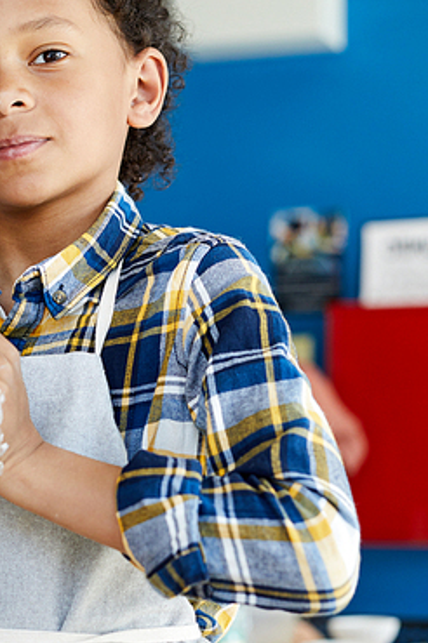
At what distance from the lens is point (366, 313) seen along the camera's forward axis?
3.72m

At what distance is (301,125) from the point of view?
399cm

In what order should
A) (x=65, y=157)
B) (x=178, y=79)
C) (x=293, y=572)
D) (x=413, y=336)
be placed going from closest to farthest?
1. (x=293, y=572)
2. (x=65, y=157)
3. (x=178, y=79)
4. (x=413, y=336)

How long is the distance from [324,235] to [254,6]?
0.69m

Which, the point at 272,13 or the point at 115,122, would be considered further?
the point at 272,13

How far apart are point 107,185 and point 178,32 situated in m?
0.28

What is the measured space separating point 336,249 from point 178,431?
119 inches

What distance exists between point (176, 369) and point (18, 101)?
23 centimetres

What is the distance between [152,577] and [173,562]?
0.02 metres

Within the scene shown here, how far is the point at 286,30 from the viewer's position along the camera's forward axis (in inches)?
152

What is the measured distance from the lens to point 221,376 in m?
0.89

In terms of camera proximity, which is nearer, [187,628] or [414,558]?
[187,628]

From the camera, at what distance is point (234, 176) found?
13.3 ft

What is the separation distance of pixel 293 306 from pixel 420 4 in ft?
3.08

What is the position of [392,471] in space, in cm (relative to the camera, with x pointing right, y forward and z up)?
(48, 366, -41)

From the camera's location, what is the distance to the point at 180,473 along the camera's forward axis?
0.82 meters

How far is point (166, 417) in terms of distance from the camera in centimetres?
92

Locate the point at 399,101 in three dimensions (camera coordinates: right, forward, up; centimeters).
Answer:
(53, 391, 63)

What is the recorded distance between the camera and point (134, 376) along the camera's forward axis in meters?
0.94

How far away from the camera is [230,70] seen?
4.08 m

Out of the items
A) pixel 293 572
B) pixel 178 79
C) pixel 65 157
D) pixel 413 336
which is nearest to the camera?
pixel 293 572

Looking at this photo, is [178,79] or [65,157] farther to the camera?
[178,79]

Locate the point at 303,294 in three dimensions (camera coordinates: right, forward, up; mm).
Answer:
(258, 3921, 77)
